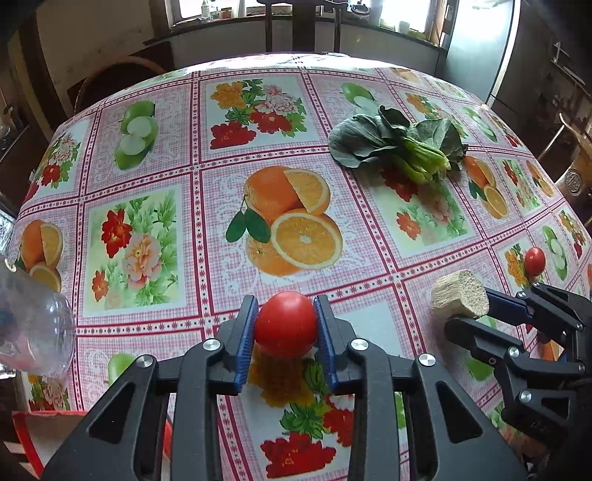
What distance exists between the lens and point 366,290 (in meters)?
0.14

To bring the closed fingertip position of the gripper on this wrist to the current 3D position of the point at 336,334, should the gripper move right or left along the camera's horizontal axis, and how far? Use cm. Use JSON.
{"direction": "right", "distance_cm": 2.2}

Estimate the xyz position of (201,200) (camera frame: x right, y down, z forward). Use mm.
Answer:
(-63, -32, 164)

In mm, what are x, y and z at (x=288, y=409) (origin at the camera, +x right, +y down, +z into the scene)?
(2, 93, 103)

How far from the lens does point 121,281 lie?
137 mm

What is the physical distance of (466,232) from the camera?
16.0 centimetres

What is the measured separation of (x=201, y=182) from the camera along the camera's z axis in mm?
169

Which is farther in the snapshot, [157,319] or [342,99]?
[342,99]

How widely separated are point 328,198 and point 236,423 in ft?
0.54

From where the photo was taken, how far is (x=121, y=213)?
15.7 cm

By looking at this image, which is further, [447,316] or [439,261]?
[439,261]

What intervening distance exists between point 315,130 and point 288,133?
0.03m

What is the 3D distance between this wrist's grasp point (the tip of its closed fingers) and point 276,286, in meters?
0.01

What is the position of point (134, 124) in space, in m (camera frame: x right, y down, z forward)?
(-0.155, -0.122, 0.174)

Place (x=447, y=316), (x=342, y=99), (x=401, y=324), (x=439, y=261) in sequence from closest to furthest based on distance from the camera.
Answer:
(x=447, y=316) < (x=401, y=324) < (x=439, y=261) < (x=342, y=99)

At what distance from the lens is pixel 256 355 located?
0.389ft

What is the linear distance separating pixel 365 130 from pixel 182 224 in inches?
7.27

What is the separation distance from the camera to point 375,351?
0.240ft

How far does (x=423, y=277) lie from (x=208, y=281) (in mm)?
148

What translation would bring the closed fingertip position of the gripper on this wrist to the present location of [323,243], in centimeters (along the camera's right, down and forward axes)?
(2.7, -3.4, 2.3)

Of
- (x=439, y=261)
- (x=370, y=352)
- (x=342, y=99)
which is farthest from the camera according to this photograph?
(x=342, y=99)

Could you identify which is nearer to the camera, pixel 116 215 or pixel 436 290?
pixel 436 290

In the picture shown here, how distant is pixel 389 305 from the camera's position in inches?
5.20

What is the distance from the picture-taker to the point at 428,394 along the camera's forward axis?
4.9 cm

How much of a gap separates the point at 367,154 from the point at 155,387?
0.705 ft

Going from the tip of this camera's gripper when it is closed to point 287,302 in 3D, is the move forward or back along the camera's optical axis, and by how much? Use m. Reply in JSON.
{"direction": "back", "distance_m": 0.024}

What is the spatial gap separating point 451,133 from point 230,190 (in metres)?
0.25
